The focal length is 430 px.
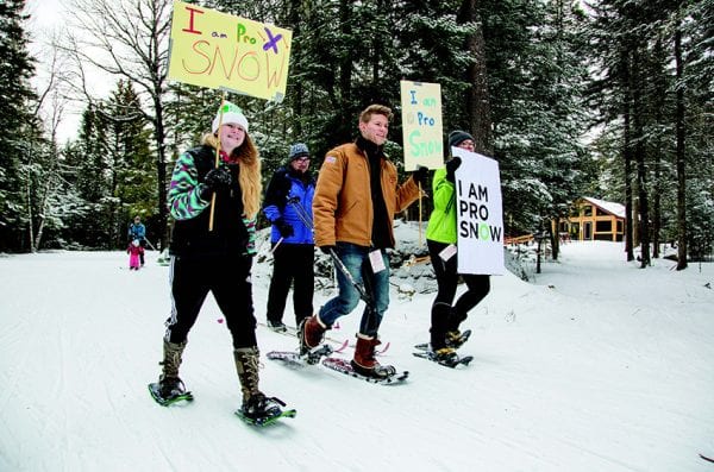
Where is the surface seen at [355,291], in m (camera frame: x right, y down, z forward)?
(-0.01, 0.46, 3.49)

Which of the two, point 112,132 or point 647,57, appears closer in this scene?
point 647,57

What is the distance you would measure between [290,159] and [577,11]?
83.5 ft

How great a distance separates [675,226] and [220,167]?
40.4m

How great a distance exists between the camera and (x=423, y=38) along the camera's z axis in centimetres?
915

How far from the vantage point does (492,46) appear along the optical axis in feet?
39.2

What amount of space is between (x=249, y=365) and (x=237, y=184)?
47.0 inches

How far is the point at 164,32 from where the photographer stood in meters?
19.0

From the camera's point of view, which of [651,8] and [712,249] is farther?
[712,249]

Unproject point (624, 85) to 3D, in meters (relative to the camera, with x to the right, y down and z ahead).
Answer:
(13.15, -7.44, 20.95)

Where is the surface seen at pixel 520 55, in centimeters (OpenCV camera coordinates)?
(476, -527, 1239)

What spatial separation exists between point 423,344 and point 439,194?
70.9 inches

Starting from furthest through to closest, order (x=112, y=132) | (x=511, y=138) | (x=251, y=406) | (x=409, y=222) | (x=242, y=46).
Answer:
(x=112, y=132) > (x=409, y=222) > (x=511, y=138) > (x=242, y=46) > (x=251, y=406)

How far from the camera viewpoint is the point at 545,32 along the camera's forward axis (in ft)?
56.2

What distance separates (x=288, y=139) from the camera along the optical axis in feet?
35.2

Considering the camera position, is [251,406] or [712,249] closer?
[251,406]

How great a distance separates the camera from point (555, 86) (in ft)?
53.3

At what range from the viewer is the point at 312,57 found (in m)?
9.00

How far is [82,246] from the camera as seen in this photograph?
36875 millimetres

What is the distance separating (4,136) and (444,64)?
2363cm

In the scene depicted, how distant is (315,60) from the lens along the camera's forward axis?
29.4 ft

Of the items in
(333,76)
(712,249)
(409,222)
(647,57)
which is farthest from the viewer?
(712,249)

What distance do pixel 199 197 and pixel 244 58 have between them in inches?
58.6
